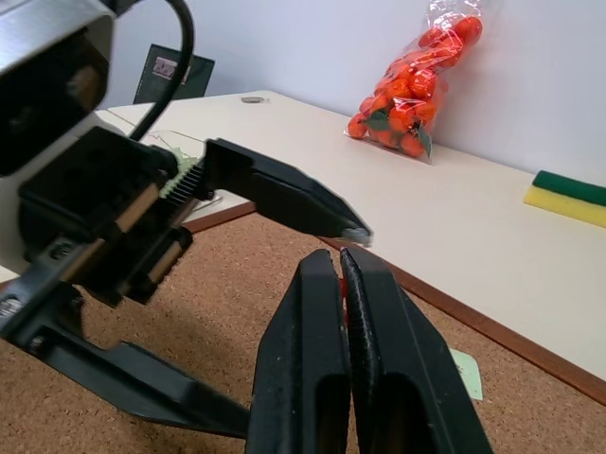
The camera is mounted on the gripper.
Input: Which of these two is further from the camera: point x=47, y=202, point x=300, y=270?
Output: point x=47, y=202
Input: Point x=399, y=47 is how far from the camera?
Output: 67.3 cm
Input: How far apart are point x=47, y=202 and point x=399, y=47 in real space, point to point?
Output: 69.9 cm
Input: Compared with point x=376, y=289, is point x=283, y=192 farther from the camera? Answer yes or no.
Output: yes
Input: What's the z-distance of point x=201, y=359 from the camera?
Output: 20.7 cm
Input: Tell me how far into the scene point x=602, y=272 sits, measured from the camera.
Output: 33.9 cm
